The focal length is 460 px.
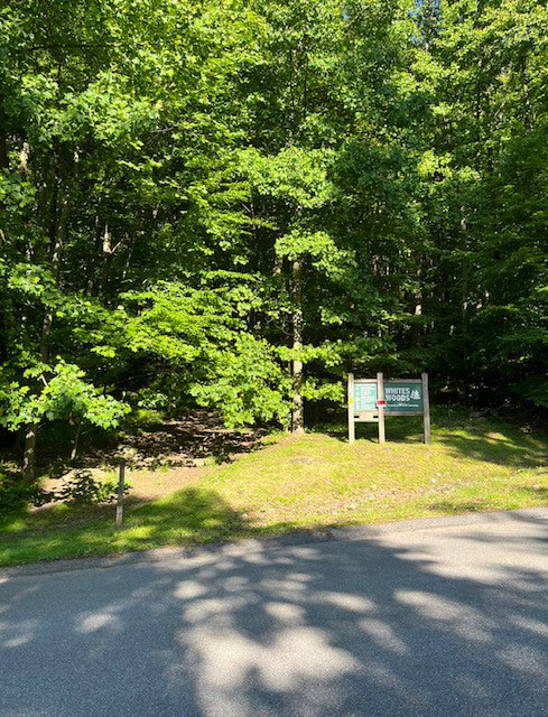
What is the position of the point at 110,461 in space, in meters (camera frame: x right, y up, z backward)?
(-4.58, -2.87, -12.77)

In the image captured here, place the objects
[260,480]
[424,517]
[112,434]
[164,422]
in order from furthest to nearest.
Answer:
[164,422] → [112,434] → [260,480] → [424,517]

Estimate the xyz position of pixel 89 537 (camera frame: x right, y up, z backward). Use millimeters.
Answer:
(-2598, -2511, -6406)

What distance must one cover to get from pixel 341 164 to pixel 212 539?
1002 cm

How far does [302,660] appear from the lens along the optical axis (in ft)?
9.23

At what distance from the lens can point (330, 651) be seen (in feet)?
9.50

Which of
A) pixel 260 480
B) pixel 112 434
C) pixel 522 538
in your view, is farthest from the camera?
pixel 112 434

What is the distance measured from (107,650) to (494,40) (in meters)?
24.7

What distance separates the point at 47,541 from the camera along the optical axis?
6.36 meters

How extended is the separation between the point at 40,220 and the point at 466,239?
1650cm

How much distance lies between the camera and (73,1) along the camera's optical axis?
776 centimetres

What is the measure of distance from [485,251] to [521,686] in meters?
15.2

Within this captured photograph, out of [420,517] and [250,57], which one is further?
[250,57]

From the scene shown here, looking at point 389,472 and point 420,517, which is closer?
point 420,517

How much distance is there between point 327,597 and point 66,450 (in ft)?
39.9

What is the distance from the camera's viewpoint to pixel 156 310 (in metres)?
9.57

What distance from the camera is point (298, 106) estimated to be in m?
13.3

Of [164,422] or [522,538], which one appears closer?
[522,538]

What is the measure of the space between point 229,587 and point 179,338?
683 centimetres

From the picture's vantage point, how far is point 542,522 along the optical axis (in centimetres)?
569

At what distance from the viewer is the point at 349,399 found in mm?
12133

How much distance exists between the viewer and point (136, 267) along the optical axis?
12.0 metres

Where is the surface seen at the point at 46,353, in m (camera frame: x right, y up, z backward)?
(-5.08, 0.11, -10.19)
